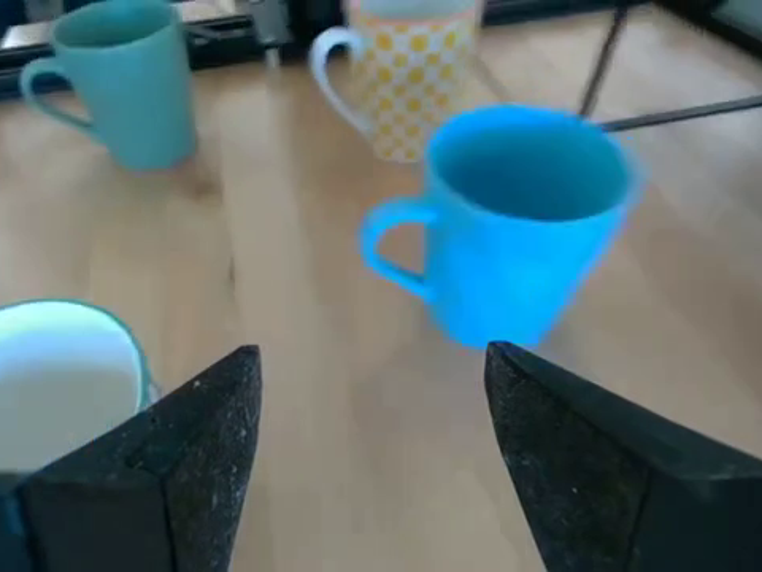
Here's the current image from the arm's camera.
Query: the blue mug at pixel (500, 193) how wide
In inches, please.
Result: About 3.5 inches.
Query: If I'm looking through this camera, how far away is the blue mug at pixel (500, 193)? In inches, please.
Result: About 10.8 inches.
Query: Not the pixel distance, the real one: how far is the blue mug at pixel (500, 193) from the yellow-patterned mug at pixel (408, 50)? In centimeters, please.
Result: About 11.0 centimeters.
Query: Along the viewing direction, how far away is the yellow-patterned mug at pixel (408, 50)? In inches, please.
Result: About 12.3 inches.
